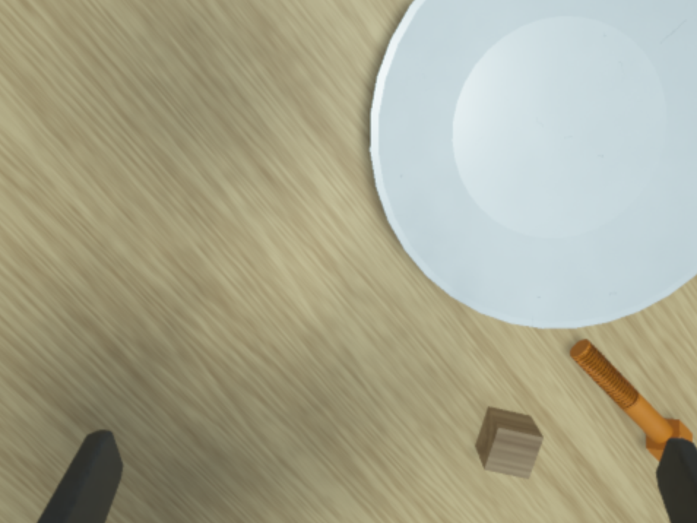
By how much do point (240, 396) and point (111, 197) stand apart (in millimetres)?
109

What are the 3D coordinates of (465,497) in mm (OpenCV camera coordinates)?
(60, 121, 349)

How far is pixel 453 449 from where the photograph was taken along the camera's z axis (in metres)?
0.34

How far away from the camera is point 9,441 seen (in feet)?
1.10

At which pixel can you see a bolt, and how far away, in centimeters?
(629, 398), 32.1 centimeters

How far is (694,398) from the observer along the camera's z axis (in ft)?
1.11

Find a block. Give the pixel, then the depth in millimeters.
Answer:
(509, 443), 317 millimeters

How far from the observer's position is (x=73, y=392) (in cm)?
33.0

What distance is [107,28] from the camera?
0.29 metres

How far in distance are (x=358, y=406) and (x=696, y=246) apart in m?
0.17

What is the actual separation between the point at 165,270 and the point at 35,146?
75 millimetres

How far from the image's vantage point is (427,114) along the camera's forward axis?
0.29 metres

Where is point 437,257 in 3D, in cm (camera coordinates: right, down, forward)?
(3.9, -0.2, 29.7)

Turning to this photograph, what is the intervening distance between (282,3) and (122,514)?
0.835 feet

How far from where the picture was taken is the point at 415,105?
0.943ft

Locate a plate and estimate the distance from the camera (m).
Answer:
(572, 121), 0.300 m

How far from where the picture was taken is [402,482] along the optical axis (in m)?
0.35
